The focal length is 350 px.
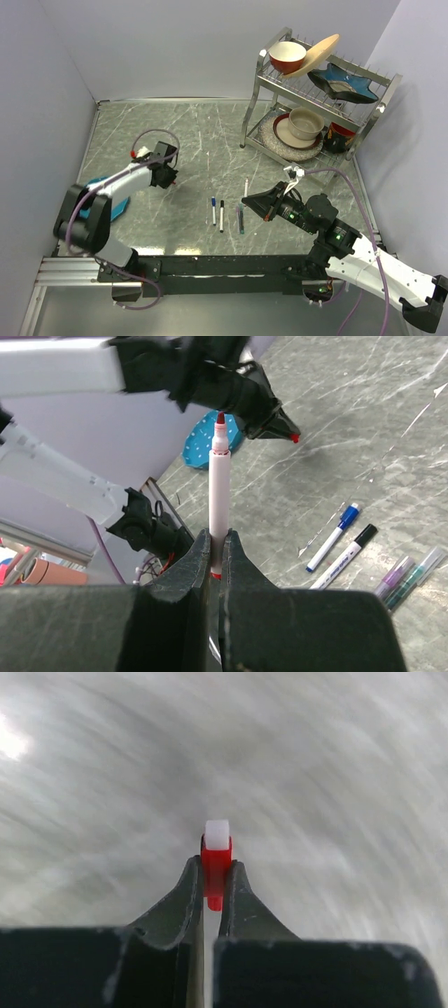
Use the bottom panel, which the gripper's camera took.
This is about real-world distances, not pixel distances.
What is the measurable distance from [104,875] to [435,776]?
0.696 feet

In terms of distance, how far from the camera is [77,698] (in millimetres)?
144

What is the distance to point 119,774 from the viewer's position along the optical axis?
0.532 feet

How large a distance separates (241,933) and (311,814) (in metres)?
0.14

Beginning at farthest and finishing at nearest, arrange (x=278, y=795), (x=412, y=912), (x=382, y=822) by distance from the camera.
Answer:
(x=412, y=912)
(x=382, y=822)
(x=278, y=795)

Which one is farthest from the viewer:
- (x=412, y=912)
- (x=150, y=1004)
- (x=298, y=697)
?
(x=412, y=912)

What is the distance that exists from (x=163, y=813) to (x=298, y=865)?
92mm

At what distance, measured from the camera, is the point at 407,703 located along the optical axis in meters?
0.19

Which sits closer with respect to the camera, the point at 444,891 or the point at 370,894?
the point at 370,894

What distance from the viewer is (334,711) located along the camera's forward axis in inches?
7.12

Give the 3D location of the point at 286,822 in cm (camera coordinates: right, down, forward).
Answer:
(3.6, -1.0, 20.2)

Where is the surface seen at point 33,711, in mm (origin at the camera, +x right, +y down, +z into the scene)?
(-77, -52, 141)

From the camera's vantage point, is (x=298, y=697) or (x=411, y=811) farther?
(x=411, y=811)

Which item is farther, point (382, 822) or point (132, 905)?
point (382, 822)

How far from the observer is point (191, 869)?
0.412 ft

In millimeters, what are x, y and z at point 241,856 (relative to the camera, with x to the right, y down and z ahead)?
(10, 9, 203)

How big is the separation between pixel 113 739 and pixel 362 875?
18.2cm

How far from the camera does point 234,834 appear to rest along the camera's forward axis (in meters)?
0.20

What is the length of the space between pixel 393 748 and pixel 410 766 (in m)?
0.02

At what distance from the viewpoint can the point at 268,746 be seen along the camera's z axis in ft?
0.59

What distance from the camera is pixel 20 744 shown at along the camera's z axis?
0.14 metres

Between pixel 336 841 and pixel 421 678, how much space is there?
4.11 inches

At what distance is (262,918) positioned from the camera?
0.09 meters
